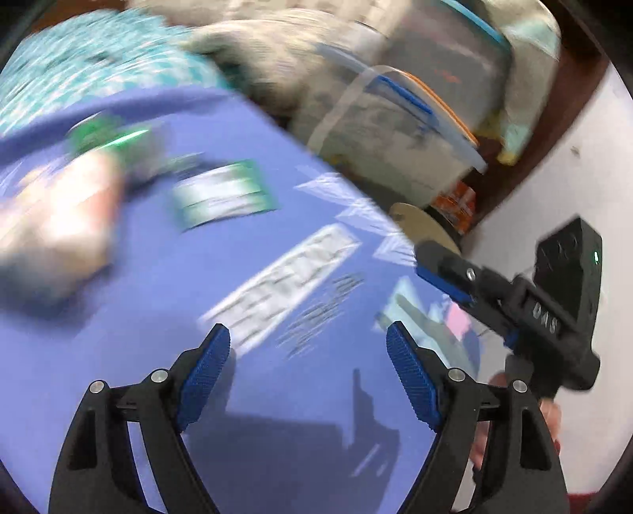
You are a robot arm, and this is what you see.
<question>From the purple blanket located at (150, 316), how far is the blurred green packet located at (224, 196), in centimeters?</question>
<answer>12.1 cm</answer>
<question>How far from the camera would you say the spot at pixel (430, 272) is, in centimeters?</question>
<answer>13.4 cm</answer>
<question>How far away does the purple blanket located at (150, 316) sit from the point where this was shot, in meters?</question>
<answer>0.125 m</answer>
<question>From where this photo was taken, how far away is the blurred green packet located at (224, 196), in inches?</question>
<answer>7.8 in</answer>
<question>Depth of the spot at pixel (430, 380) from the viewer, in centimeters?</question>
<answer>6.8 cm</answer>
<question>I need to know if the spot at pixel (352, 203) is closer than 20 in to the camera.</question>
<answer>yes</answer>
